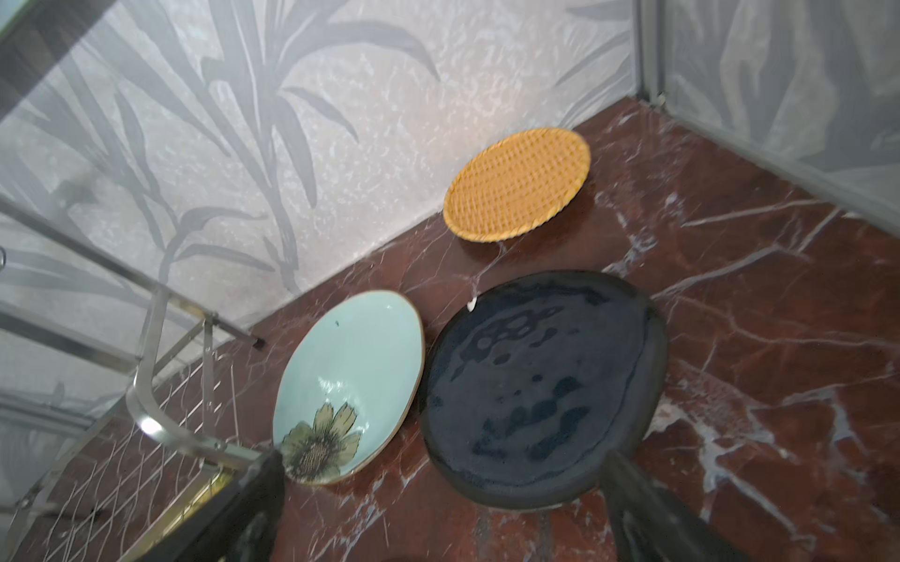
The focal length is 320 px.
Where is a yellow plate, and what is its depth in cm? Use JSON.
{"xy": [517, 184], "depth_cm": 39.5}
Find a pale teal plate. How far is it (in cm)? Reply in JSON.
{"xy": [357, 359], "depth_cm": 36.4}
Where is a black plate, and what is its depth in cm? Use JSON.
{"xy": [542, 387], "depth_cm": 24.7}
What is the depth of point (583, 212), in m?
0.332
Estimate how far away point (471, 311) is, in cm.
31.3
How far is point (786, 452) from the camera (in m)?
0.171
